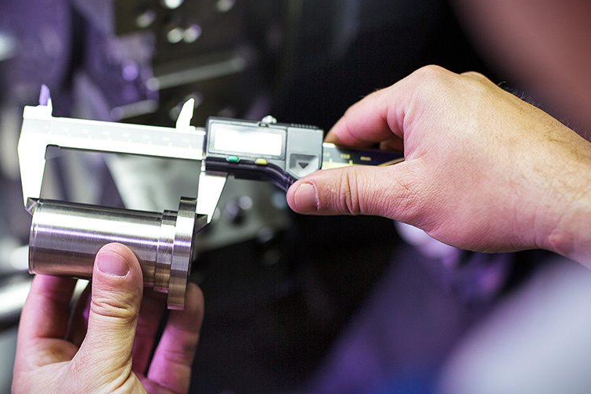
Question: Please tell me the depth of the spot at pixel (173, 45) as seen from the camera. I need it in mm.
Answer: 468

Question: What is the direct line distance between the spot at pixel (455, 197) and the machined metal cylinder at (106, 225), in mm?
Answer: 197

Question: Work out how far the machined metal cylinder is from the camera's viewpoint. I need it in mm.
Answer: 348

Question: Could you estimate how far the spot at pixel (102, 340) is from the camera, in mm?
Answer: 335

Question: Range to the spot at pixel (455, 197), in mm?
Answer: 348

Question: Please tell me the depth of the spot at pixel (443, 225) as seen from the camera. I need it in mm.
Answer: 356

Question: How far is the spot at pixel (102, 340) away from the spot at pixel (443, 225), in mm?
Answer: 202

